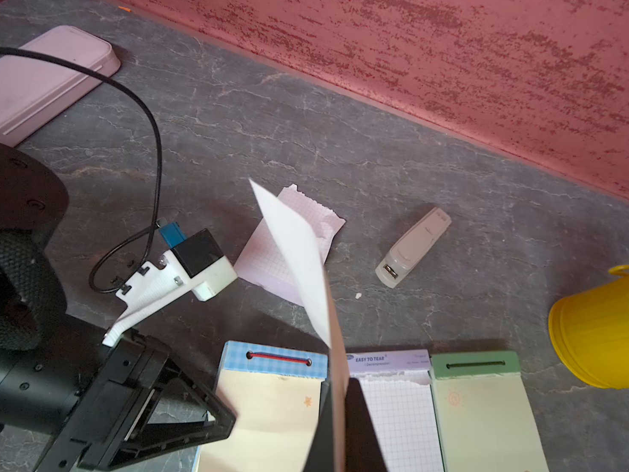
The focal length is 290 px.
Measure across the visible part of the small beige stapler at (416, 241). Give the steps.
Actual size ~ 10.7 cm
Edges: (381, 281), (443, 211)
Size in pixels = sqrt((443 - 381)**2 + (281 - 211)**2) = 94 px
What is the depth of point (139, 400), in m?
0.17
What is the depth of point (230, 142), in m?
0.38
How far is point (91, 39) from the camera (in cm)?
38.7
